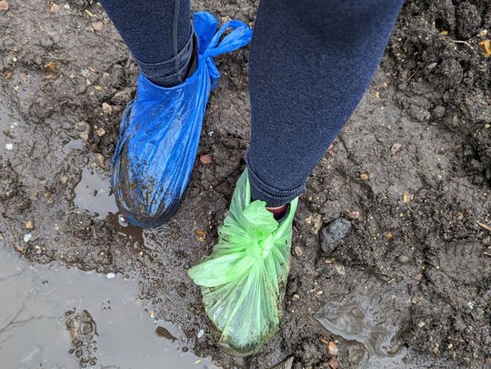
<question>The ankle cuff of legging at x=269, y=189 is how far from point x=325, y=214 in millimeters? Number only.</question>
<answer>223</answer>
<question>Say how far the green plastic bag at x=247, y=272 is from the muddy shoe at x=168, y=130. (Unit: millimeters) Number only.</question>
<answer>221</answer>
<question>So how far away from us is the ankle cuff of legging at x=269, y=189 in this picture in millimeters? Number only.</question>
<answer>748</answer>
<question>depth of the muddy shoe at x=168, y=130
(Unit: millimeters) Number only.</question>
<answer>924</answer>
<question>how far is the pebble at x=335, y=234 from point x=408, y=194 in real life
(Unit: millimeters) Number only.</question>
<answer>120</answer>
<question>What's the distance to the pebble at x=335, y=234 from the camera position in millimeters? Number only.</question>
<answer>946</answer>
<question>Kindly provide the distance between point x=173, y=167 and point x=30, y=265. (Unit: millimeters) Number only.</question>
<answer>246</answer>
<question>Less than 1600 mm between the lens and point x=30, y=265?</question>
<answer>Yep</answer>
